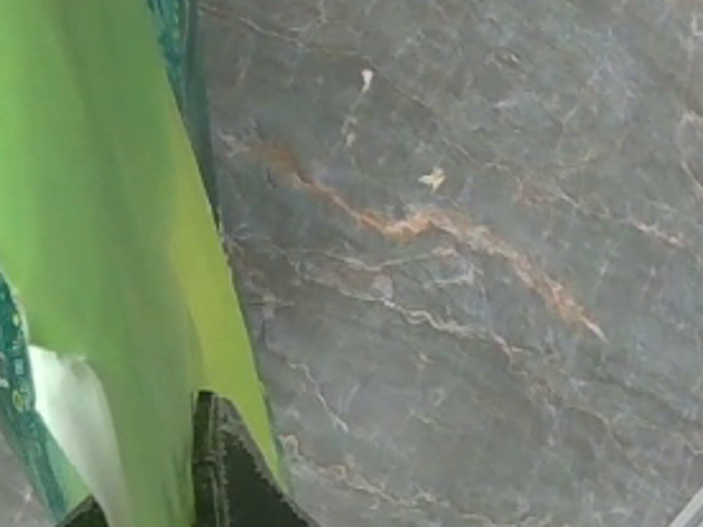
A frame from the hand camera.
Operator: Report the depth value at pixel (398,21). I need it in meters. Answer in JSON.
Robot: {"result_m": 0.437}
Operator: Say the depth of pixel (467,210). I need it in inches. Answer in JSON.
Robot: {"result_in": 17.7}
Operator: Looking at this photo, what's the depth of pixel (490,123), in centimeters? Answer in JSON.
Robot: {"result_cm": 45.4}
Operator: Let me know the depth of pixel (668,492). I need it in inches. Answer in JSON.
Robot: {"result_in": 19.3}
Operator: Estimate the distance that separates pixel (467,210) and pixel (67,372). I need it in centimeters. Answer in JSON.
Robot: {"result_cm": 36.2}
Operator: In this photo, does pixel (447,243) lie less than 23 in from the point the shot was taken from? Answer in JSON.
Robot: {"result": true}
